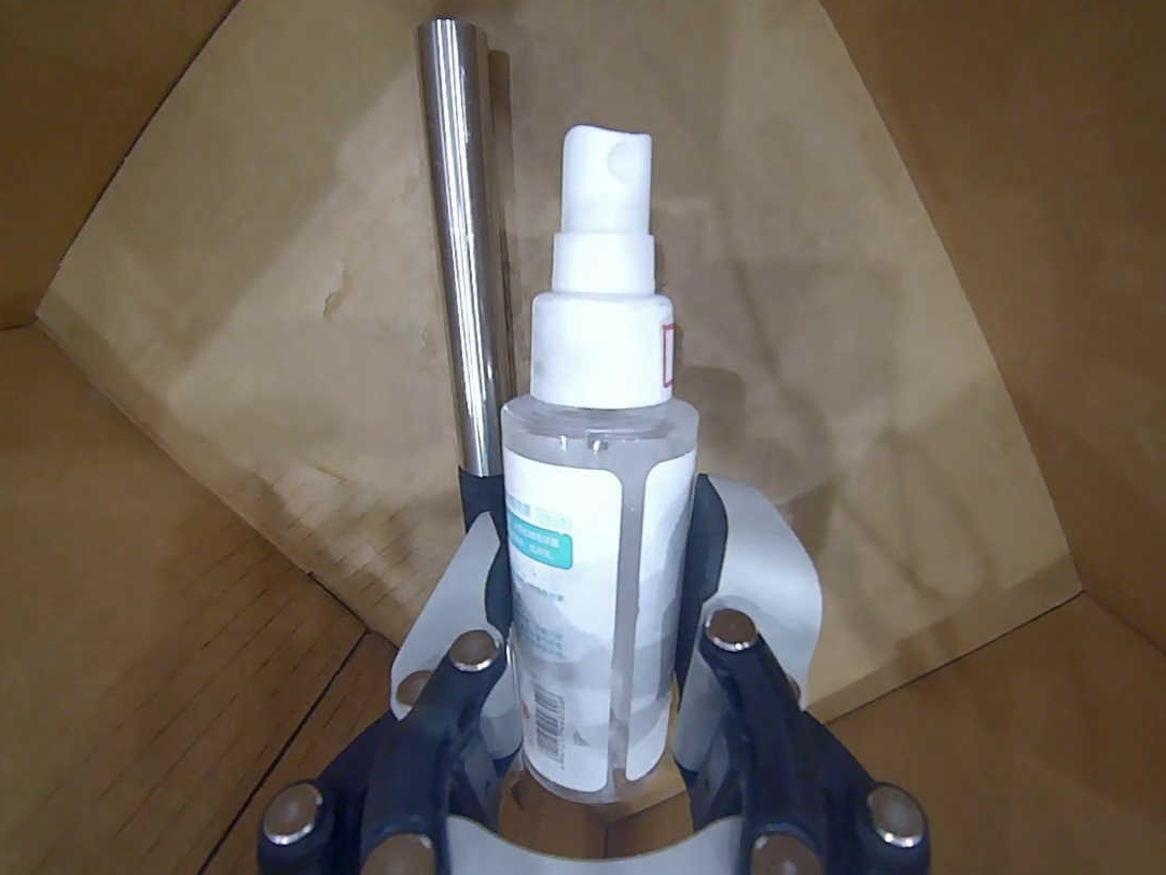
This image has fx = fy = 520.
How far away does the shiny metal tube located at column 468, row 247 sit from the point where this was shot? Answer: About 12.9 centimetres from the camera.
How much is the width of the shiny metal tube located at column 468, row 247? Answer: About 1.8 centimetres.
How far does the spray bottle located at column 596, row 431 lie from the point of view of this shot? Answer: That's 8.8 centimetres.
